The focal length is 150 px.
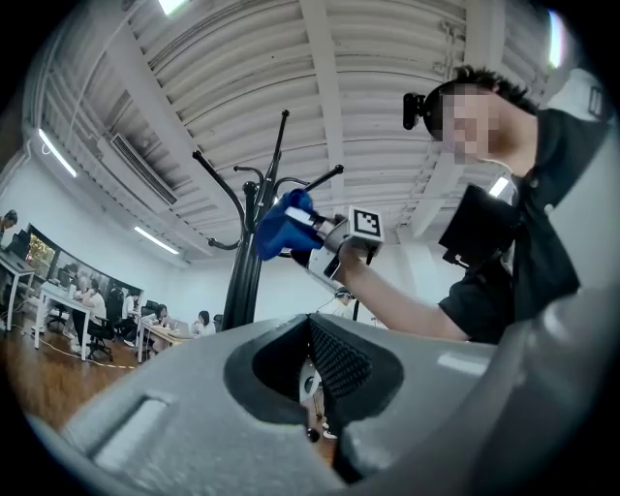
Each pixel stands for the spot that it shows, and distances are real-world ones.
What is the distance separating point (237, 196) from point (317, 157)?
1.521 metres

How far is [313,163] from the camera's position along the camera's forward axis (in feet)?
6.181

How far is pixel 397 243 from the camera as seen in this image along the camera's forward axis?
300.4 cm

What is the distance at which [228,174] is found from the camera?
198.0cm

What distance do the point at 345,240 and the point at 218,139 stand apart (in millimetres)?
2198

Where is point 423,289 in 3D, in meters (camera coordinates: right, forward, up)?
(2.143, 2.258, -0.881)

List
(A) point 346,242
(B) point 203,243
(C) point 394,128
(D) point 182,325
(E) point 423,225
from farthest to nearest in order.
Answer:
(B) point 203,243 → (E) point 423,225 → (D) point 182,325 → (C) point 394,128 → (A) point 346,242

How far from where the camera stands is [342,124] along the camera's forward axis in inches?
55.68

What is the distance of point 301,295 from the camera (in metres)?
2.913

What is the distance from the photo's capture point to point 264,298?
9.894 ft

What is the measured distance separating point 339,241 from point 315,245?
1.98 inches

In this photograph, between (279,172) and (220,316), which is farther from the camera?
(220,316)

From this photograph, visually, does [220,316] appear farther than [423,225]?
Yes

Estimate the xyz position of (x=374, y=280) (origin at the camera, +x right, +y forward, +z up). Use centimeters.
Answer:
(11.9, 25.0, -7.0)

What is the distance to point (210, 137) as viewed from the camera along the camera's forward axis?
4.697 ft

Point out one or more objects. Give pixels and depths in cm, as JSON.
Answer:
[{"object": "rack", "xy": [252, 257], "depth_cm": 27.1}, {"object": "cloth", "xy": [281, 225], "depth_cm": 28.7}]

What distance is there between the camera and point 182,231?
2.888m

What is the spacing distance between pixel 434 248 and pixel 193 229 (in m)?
5.902
